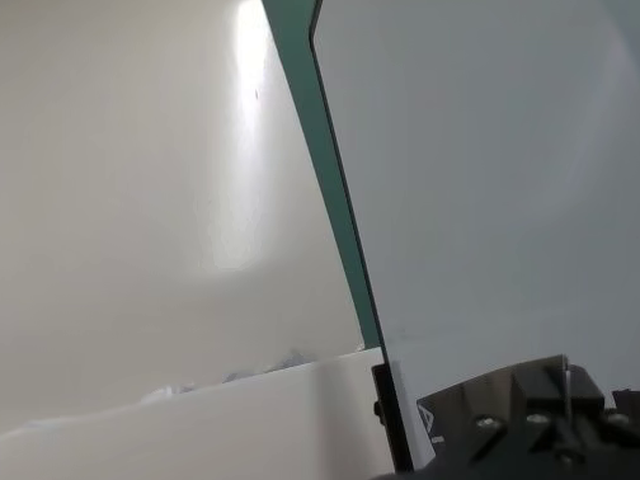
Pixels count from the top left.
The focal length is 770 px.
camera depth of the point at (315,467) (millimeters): 1020
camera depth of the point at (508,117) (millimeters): 452
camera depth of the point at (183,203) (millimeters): 1360
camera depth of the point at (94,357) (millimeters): 1251
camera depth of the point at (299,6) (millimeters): 1502
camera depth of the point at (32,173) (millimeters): 1360
